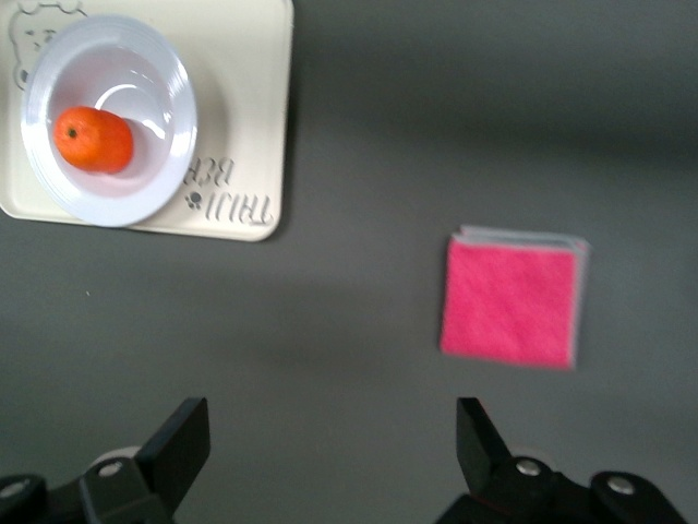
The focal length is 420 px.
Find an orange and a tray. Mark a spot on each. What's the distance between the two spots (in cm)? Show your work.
Orange: pixel (93, 139), depth ≈ 43.5 cm
Tray: pixel (231, 43), depth ≈ 45.0 cm
Offset across the image ≈ 17.7 cm
Depth offset = 45.0 − 43.5 = 1.5 cm
Straight-line distance = √(offset across the image² + depth offset²) = √(17.7² + 1.5²) = 17.8 cm
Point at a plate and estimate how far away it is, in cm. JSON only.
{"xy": [110, 62], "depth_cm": 48.1}
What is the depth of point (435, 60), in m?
0.404
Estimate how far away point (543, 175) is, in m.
0.393
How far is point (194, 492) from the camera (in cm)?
51.3
